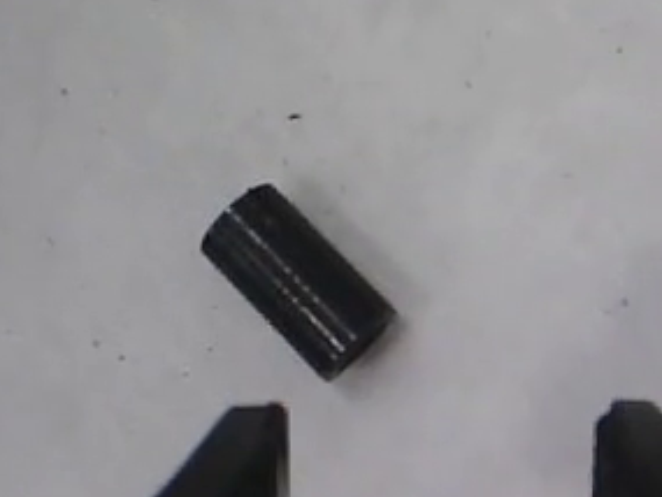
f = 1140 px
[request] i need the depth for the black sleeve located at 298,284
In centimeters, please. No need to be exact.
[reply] 20
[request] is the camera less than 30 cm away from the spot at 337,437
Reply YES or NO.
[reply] YES.
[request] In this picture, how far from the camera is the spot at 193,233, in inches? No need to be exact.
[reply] 9
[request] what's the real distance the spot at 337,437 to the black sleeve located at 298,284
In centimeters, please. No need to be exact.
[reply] 3
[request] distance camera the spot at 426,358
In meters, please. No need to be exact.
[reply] 0.21
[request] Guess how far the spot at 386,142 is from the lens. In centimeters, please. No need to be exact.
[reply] 21
